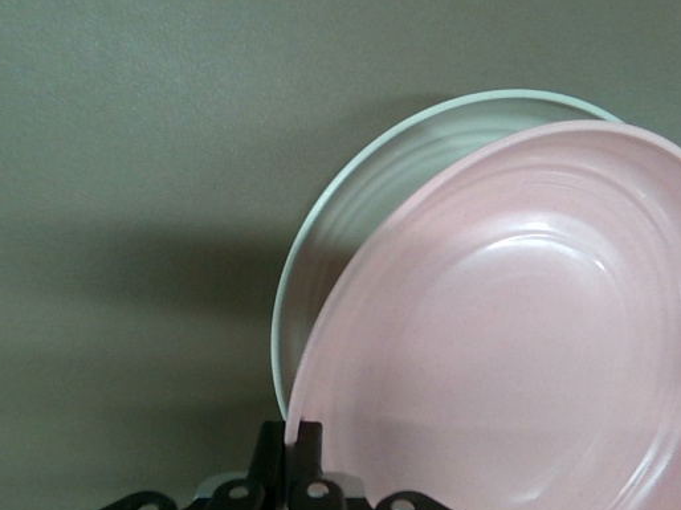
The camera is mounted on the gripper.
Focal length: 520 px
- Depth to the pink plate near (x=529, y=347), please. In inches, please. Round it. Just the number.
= 7
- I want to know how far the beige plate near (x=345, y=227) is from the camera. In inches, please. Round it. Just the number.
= 8
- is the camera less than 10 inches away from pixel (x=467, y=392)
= Yes
